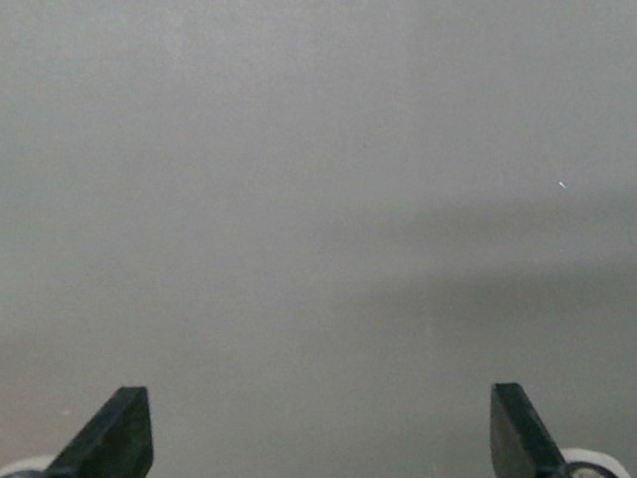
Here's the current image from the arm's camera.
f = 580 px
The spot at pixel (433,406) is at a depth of 60.0 cm.
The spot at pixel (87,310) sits 59.4 cm from the camera.
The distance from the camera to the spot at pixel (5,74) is 53.9 cm.
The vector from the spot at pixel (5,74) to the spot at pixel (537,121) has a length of 48.8 cm.
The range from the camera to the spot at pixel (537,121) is 51.9 cm.
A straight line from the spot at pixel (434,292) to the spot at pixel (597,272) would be 16.0 cm long.
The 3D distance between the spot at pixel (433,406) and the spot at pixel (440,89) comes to 31.8 cm.
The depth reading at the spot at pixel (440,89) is 51.7 cm.
